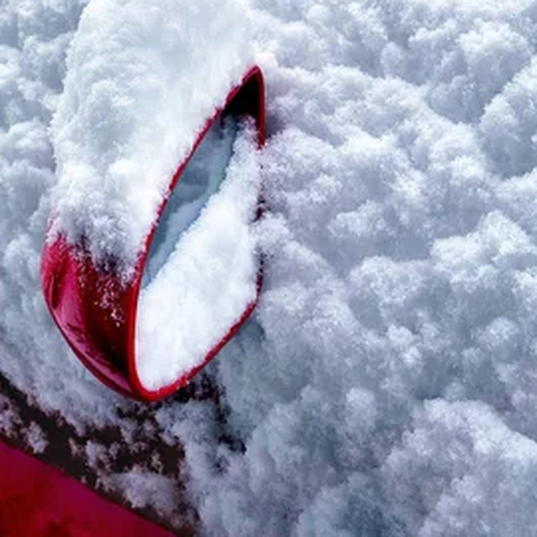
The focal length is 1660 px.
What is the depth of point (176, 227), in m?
0.972
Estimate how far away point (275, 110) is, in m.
1.013
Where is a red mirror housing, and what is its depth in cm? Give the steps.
Position in the image: (120, 289)
Opposite edges: (84, 360), (259, 70)
Size in pixels = sqrt((259 - 84)^2 + (360 - 70)^2) = 339 px
Physical size: about 18.1 cm
Distance from the camera = focal length * physical size / size in pixels = 1660 * 18.1 / 339 = 88.6 cm
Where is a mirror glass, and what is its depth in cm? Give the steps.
Position in the image: (199, 257)
Opposite edges: (162, 386), (241, 118)
Size in pixels = sqrt((241 - 162)^2 + (386 - 118)^2) = 279 px
Physical size: about 16.3 cm
Distance from the camera = focal length * physical size / size in pixels = 1660 * 16.3 / 279 = 97.0 cm
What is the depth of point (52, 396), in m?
1.063
